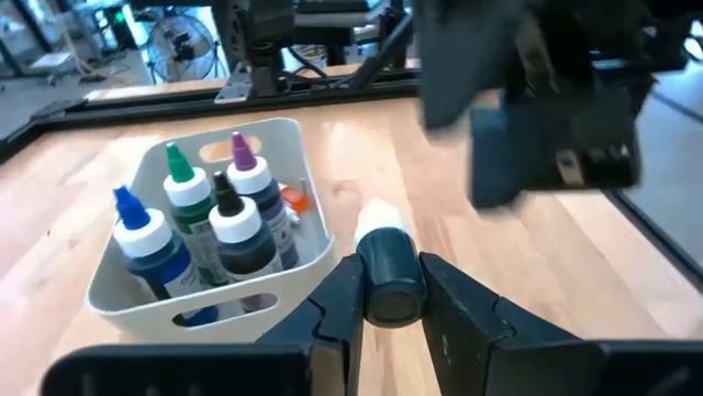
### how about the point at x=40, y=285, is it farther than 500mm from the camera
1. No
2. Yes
1

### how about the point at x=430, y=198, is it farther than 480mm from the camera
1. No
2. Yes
1

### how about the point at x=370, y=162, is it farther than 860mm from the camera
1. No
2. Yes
1

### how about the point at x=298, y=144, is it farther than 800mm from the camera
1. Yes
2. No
2

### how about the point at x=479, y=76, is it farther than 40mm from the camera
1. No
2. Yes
2

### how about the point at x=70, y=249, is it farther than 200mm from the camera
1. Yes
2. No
1

